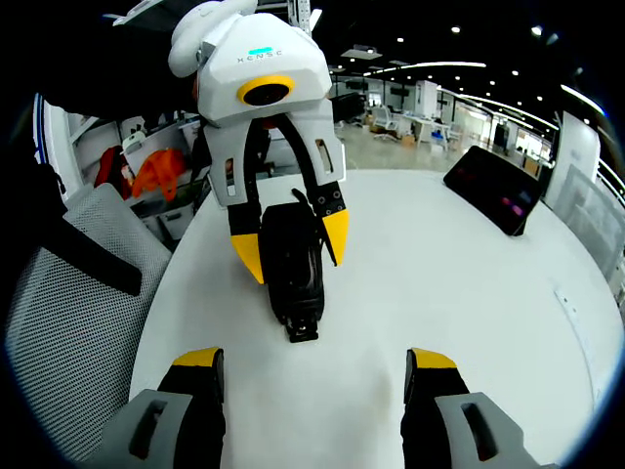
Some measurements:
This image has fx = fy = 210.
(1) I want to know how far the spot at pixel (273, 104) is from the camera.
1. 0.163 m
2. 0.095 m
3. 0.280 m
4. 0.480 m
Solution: 2.
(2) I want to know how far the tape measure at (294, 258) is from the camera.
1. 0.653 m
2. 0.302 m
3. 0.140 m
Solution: 3.
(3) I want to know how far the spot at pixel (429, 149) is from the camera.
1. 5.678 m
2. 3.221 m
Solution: 2.
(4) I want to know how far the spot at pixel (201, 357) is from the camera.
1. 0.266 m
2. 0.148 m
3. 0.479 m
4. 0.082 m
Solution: 4.
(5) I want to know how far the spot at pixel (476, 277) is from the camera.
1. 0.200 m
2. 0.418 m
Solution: 1.
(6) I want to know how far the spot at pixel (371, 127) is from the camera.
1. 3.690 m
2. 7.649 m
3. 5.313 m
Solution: 1.
